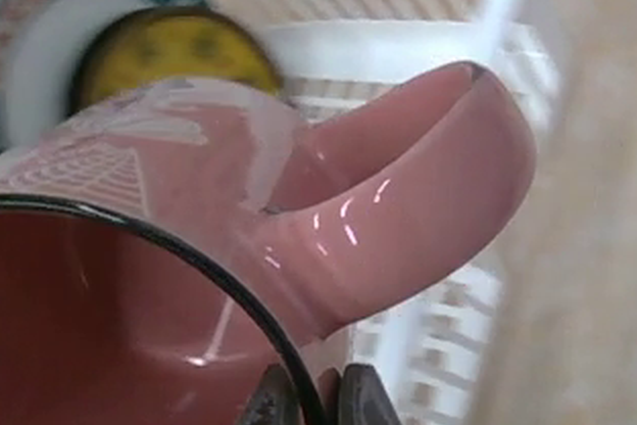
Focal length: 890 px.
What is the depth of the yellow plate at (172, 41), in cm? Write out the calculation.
Actual size ≈ 11.7 cm
Edge pixels: (79, 63), (262, 47)
Size in pixels = √((262 − 79)² + (63 − 47)²) = 184 px
Depth = focal length × actual size ÷ size in pixels = 890 × 11.7 ÷ 184 = 56.6 cm
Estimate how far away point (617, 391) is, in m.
0.45
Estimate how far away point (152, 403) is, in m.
0.19
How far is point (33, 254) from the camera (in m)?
0.18
